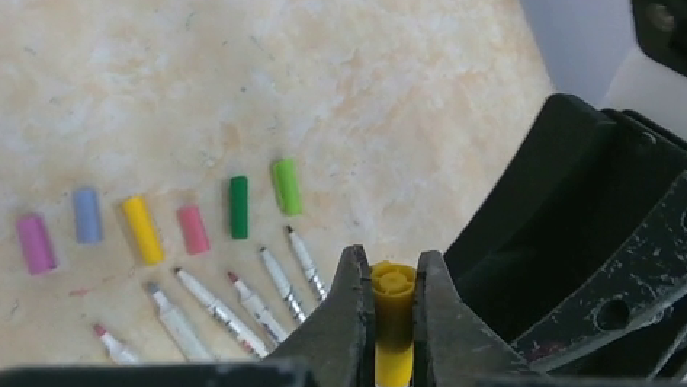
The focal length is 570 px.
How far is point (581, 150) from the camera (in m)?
0.168
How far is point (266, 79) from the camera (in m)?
0.424
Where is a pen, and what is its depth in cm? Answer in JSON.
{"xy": [217, 307], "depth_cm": 36.0}
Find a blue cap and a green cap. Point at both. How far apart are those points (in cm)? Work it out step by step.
Blue cap: at (84, 197), depth ~ 32.1 cm
Green cap: at (283, 169), depth ~ 41.0 cm
Difference in the image plane ~ 9.8 cm
Depth difference = 41.0 - 32.1 = 8.9 cm
Straight-line distance = sqrt(difference in the image plane**2 + depth difference**2) = sqrt(9.8**2 + 8.9**2) = 13.2 cm
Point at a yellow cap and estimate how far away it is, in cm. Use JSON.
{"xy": [394, 281], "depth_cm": 12.7}
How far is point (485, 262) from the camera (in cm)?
17.4
